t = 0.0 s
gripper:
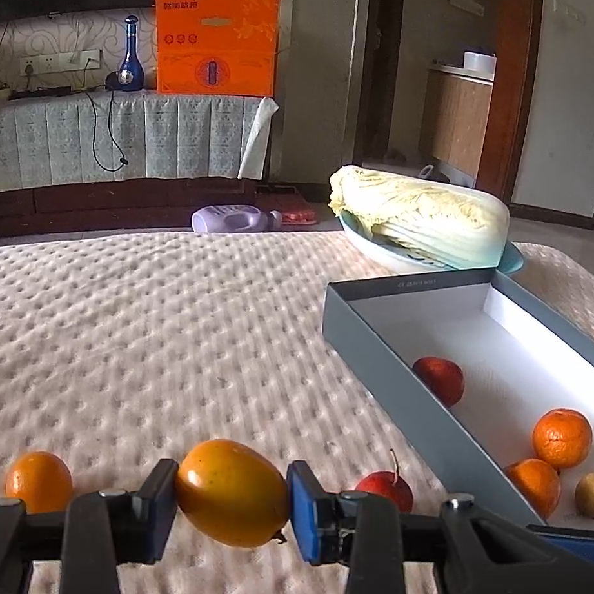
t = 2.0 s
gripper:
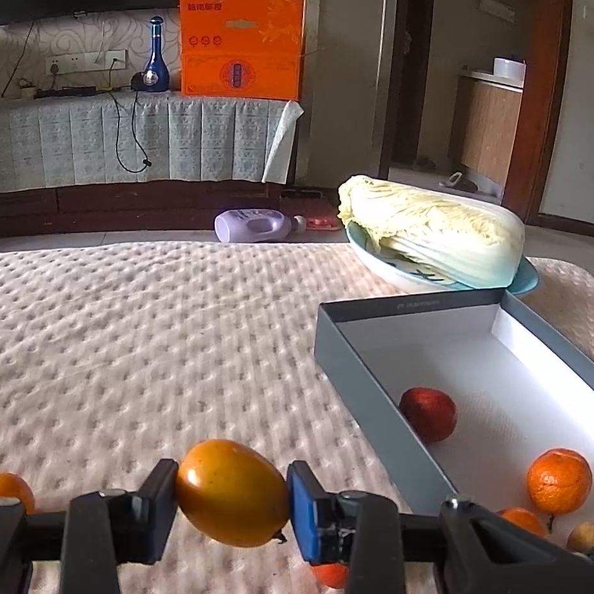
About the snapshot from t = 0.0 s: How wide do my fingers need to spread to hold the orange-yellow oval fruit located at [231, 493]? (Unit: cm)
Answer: About 3.5 cm.
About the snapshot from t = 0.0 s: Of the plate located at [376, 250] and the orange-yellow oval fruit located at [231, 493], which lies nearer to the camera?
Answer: The orange-yellow oval fruit, by the look of it.
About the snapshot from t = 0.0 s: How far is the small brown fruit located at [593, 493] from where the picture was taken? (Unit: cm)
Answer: The small brown fruit located at [593, 493] sits about 20.0 cm away.
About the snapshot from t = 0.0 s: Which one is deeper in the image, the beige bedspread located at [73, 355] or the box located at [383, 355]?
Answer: My answer is the beige bedspread.
